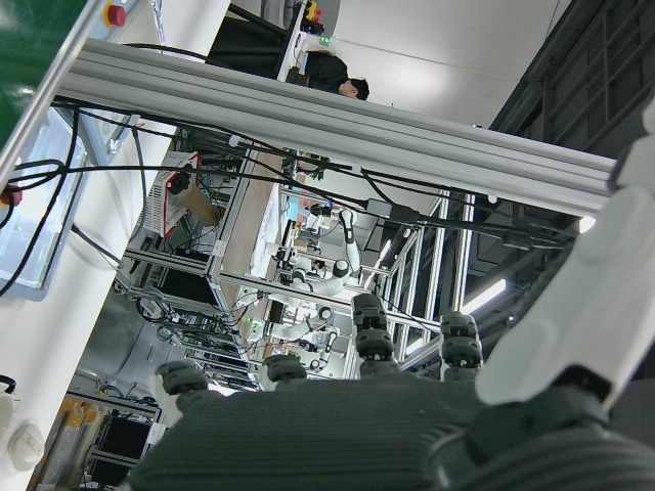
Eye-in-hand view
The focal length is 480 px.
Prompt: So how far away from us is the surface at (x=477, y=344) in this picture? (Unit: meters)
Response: 0.240

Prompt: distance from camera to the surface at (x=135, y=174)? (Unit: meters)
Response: 1.091

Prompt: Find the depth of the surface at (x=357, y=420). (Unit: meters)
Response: 0.110

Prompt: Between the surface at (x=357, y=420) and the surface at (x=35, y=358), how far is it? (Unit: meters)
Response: 0.927

